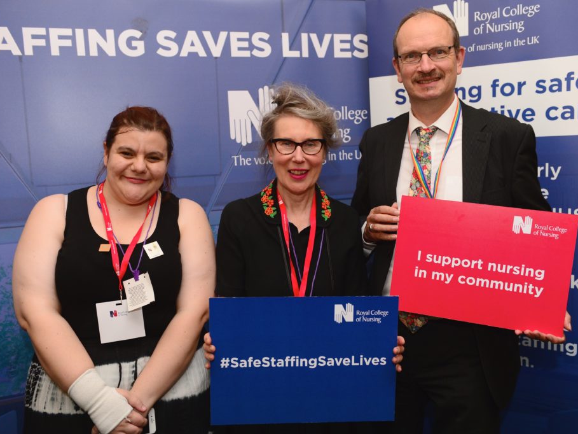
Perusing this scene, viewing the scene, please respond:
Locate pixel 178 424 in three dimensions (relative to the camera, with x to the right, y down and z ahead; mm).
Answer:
(-448, 845, 2041)

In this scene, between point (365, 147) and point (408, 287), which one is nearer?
point (408, 287)

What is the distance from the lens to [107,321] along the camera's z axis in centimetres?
200

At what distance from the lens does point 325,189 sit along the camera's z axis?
3.30 m

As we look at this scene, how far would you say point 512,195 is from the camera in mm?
2039

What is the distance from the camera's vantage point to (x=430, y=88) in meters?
2.08

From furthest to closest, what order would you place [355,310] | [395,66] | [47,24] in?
[47,24]
[395,66]
[355,310]

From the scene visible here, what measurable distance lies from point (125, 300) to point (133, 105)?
140 centimetres

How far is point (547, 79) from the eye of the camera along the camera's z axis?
2566mm

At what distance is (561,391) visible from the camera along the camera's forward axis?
272cm

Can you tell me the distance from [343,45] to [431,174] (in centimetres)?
150

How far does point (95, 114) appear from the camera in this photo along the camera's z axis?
2.86 meters

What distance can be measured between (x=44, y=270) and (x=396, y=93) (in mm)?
2206

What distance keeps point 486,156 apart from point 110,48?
2.10 meters

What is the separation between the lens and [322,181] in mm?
3308

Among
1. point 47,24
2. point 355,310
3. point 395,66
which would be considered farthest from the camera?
point 47,24

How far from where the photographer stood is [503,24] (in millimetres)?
2668

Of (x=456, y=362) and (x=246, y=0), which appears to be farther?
(x=246, y=0)

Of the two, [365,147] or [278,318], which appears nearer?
[278,318]

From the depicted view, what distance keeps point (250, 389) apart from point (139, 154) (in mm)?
1024

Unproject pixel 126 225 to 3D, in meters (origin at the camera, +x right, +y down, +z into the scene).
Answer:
(-0.67, 0.04, 2.09)

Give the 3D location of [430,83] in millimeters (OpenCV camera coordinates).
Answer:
(594, -563, 2094)

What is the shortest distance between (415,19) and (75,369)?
197cm
